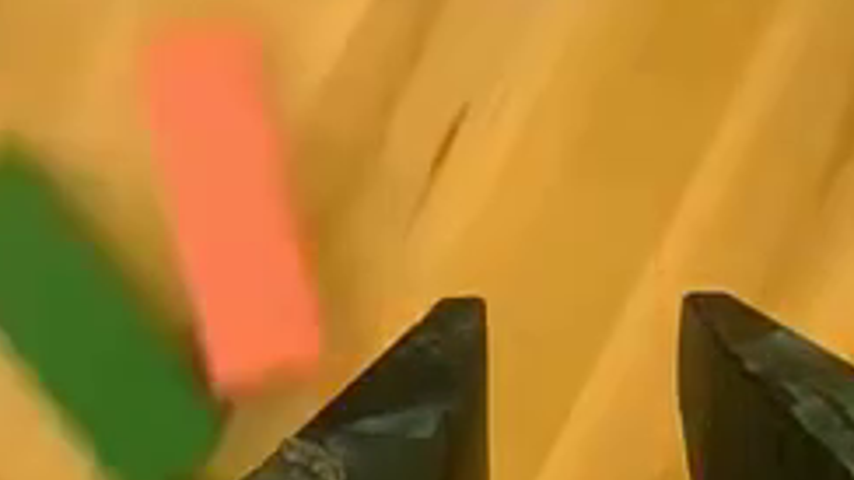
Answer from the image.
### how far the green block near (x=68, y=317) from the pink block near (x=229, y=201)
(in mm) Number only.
39

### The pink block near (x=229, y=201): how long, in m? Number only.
0.076

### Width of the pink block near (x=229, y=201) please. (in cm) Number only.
2.6

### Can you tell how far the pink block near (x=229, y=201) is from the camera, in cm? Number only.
23.7

